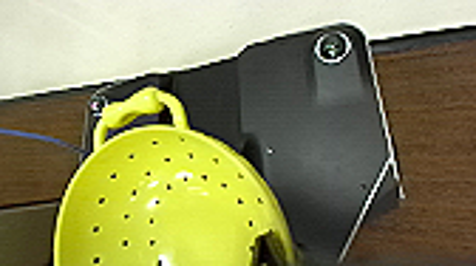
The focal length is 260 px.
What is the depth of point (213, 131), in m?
0.52
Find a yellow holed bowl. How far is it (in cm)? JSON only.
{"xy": [168, 205], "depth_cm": 16.0}
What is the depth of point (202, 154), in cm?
14.4
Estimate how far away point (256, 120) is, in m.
0.46
